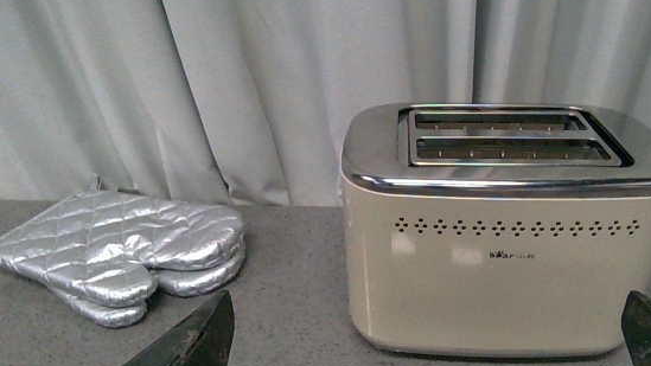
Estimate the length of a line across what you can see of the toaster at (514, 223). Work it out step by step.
Physical size ≈ 22.2 cm
Opposite edges: (514, 106), (514, 355)
Apparent size = 355 − 106 = 249 px
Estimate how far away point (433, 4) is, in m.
0.518
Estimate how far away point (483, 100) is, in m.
0.574
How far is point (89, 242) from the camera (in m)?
0.505
